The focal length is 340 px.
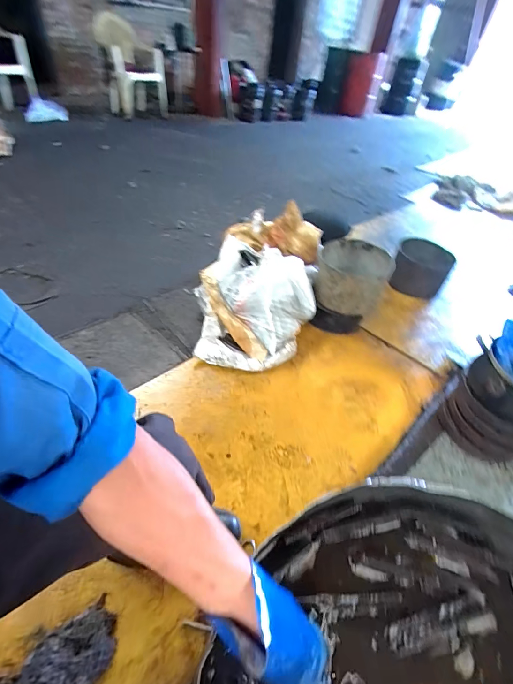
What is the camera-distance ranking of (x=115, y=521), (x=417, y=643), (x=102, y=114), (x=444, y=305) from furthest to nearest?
(x=102, y=114) > (x=444, y=305) > (x=417, y=643) > (x=115, y=521)

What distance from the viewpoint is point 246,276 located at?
1.218 metres

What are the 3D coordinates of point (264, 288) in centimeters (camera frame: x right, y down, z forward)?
(3.0, -19.4, 122.0)

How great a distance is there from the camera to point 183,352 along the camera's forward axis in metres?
1.224

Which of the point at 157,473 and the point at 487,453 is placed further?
the point at 487,453

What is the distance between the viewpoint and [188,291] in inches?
56.21

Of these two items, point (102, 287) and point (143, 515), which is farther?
point (102, 287)

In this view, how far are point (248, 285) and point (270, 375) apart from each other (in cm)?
33.1

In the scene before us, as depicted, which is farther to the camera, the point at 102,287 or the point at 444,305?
the point at 444,305

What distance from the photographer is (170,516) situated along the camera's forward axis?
0.317 metres

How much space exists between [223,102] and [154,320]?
1.846m

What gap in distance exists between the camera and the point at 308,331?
1.352 metres

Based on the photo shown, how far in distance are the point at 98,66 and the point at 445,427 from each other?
2.480 m

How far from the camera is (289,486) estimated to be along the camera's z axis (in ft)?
2.985

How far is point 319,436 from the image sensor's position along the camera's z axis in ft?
3.466

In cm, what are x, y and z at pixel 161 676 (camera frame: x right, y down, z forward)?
(-17.7, 61.8, 62.5)

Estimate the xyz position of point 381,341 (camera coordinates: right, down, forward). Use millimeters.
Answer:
(511, -1, 1377)

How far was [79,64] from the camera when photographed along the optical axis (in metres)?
1.936

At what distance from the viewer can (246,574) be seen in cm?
33.8

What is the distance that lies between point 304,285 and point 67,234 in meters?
1.130

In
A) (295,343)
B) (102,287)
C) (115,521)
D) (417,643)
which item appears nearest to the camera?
(115,521)

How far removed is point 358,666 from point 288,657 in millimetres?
153

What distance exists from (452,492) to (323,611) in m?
0.254
